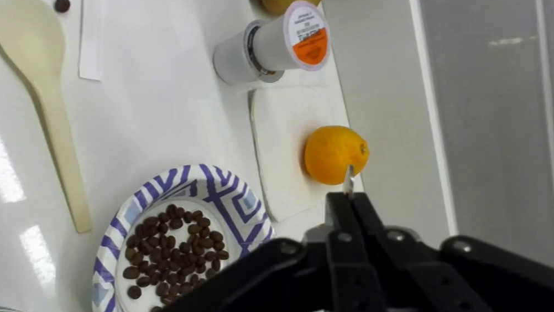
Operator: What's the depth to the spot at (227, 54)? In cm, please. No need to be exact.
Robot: Around 34 centimetres.
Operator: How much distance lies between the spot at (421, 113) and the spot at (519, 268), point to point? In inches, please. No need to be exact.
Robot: That's roughly 13 inches.
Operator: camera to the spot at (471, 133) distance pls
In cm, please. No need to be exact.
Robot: That's 43 centimetres.
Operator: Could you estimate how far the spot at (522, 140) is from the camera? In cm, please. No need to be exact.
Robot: Estimated at 41 centimetres.
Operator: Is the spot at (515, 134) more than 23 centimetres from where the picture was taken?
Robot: yes
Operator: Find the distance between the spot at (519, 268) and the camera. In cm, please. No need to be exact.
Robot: It's about 11 centimetres away.
